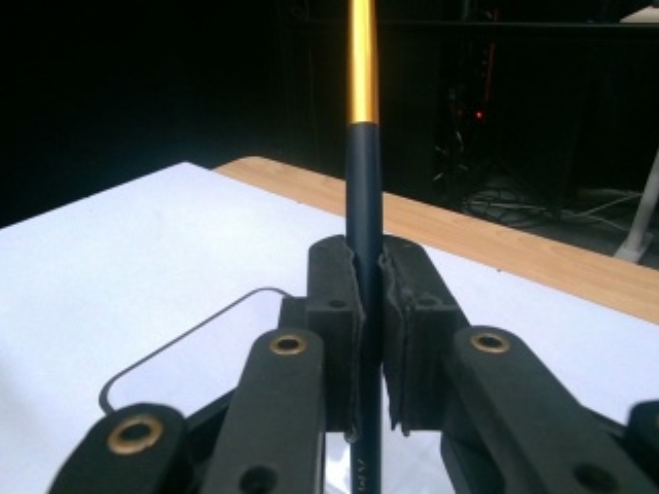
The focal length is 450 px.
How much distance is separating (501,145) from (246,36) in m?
1.195

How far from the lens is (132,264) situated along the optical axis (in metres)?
0.358

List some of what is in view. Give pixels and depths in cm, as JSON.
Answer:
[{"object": "pen", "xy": [363, 194], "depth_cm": 9.1}]

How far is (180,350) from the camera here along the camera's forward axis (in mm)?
272

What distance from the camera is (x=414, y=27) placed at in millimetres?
1035

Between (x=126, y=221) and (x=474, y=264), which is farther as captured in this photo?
(x=126, y=221)

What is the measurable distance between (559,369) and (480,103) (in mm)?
1795

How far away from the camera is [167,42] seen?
0.964m

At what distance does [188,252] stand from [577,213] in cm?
175.9

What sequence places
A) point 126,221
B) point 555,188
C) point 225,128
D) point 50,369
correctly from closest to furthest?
point 50,369, point 126,221, point 225,128, point 555,188

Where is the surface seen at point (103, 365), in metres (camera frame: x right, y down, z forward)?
(-0.134, 0.070, 0.263)

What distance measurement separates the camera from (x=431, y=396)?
0.076 m

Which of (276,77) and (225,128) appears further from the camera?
(276,77)

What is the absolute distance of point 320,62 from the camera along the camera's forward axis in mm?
1369

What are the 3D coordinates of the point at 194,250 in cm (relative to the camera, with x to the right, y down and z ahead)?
(-11.3, 0.3, 37.3)

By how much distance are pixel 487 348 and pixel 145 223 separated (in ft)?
1.328

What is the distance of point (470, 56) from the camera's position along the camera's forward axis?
1.750 meters

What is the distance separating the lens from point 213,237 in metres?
0.390
